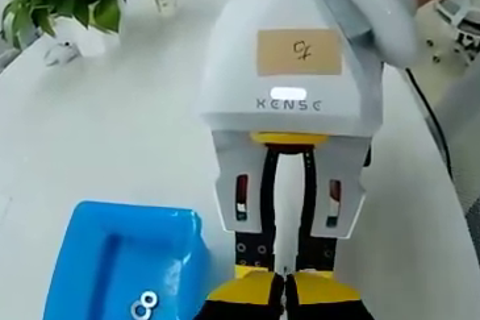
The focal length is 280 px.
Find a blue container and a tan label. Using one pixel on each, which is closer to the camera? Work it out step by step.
Blue container: pixel (122, 252), depth ≈ 21.5 cm
Tan label: pixel (289, 53), depth ≈ 7.9 cm
Compare the depths: 7.9 < 21.5
Closer: tan label
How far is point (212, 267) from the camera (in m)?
0.21
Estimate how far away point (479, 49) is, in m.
1.75
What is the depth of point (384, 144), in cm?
30.7
